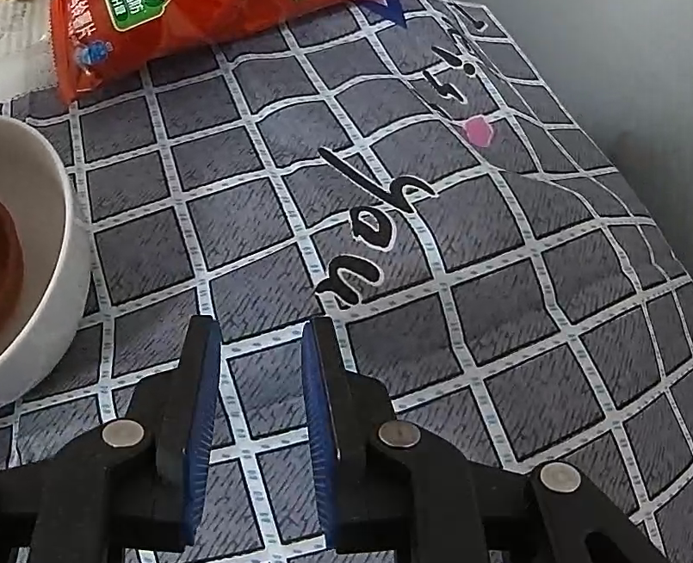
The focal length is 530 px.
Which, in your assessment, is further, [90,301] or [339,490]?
[90,301]

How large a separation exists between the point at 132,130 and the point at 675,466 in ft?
0.953

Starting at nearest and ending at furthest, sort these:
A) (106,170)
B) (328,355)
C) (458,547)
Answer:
(458,547) < (328,355) < (106,170)

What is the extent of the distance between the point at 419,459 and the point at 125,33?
23.5cm

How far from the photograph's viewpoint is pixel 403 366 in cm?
19.6

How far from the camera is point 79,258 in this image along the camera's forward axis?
16.0 centimetres

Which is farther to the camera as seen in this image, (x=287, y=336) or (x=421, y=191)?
(x=421, y=191)

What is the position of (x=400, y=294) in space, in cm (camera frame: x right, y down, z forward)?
(2.0, 0.5, 19.3)

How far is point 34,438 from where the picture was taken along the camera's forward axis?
0.164m

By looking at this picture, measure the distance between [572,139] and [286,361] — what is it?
0.215 meters

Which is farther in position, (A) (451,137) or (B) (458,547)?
(A) (451,137)

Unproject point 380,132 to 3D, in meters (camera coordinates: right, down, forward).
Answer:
(0.016, -0.067, 0.233)

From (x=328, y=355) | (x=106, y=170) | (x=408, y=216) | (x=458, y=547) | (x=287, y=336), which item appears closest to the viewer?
(x=458, y=547)

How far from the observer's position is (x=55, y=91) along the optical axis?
0.807ft

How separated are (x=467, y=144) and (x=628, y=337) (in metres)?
0.110

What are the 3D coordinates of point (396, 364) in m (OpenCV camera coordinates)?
(0.019, 0.031, 0.196)

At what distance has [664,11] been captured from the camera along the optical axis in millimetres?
256

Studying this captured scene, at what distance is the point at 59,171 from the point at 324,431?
13.3 cm

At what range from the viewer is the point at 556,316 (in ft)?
0.667

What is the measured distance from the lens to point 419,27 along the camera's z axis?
0.271 metres

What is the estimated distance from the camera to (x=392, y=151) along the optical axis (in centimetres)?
22.7

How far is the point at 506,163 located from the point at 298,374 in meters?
0.136

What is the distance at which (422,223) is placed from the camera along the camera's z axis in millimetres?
203
